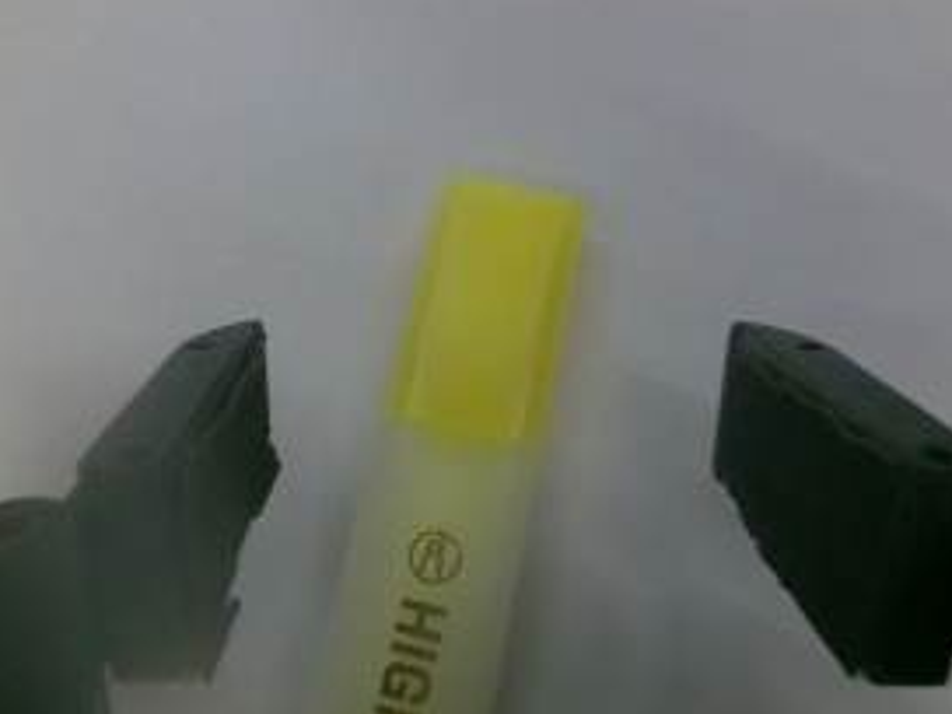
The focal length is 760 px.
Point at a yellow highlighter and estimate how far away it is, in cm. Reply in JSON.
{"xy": [407, 684], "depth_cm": 10.1}
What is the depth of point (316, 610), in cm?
11.8
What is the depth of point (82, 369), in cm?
12.7
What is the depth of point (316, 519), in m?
0.121
